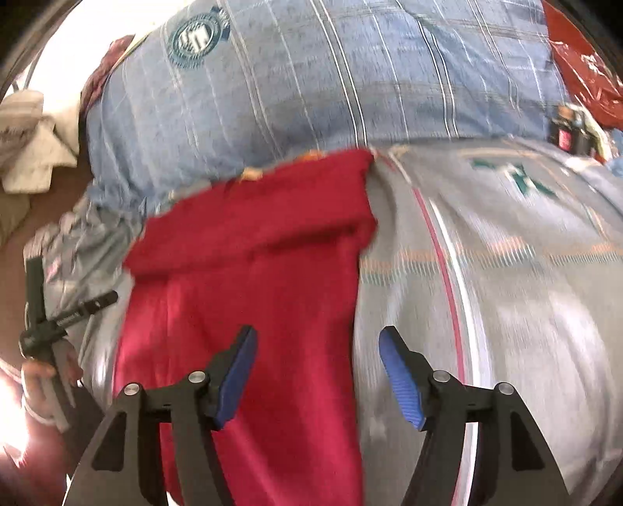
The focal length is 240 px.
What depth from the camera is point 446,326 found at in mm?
145

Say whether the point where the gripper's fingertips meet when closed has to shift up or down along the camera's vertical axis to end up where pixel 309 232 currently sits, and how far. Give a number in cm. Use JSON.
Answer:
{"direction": "up", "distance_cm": 6.6}

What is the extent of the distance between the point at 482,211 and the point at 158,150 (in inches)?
23.19

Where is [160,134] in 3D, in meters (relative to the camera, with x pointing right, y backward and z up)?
(-0.341, -0.382, 0.289)

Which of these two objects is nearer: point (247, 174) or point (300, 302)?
point (300, 302)

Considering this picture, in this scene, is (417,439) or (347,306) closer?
(417,439)

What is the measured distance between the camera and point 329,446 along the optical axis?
0.12 metres

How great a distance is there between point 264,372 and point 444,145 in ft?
1.21

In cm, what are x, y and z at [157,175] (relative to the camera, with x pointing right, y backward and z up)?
(-36.3, -43.0, 20.8)

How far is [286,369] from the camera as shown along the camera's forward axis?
15.7 cm

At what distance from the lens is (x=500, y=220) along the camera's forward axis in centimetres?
16.6

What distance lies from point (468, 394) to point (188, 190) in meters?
0.52

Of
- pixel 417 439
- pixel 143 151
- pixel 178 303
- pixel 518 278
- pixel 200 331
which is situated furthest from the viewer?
pixel 143 151

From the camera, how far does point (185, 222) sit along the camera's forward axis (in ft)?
1.13

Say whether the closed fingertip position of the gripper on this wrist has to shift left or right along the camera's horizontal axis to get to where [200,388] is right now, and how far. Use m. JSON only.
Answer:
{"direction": "left", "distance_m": 0.040}

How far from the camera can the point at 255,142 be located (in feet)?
1.26

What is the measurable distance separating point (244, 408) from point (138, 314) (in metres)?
0.23

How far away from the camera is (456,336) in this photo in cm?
13.9

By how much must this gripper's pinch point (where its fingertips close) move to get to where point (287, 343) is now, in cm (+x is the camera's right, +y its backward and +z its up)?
(-2.2, -3.9, -2.0)

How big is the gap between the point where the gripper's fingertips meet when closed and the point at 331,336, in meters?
0.03

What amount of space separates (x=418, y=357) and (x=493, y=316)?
0.324ft

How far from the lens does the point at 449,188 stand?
0.21 metres

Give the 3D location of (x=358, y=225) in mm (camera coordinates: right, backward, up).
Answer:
(36, -200, 34)

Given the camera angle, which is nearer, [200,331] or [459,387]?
[459,387]

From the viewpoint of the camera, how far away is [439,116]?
0.29 m

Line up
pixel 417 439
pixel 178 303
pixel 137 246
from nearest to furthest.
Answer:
pixel 417 439
pixel 178 303
pixel 137 246

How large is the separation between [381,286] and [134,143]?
623 mm
